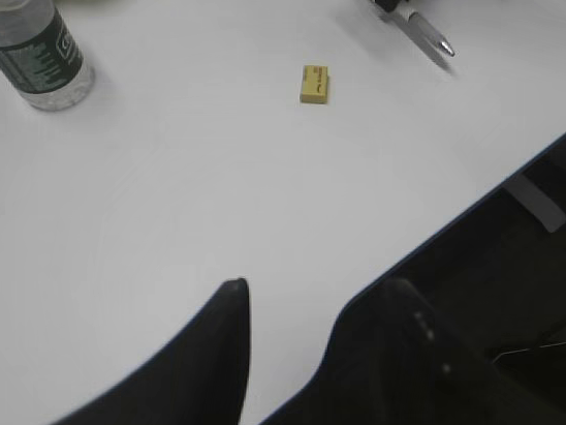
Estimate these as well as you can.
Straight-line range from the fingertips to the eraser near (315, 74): 0.32 m.
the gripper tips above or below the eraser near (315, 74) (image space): Below.
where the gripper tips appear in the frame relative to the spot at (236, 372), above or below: Above.
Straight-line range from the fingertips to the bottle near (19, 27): 0.33 m.
